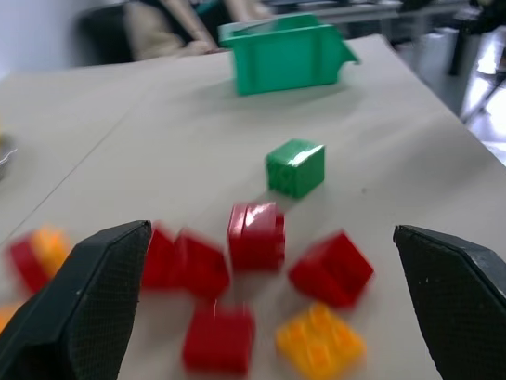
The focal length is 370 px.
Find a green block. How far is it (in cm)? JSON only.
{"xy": [294, 164], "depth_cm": 27.8}
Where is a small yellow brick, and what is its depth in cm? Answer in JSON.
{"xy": [317, 341], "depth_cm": 17.1}
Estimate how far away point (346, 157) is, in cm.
34.3
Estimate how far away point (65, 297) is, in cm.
6.2
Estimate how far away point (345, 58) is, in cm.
49.2
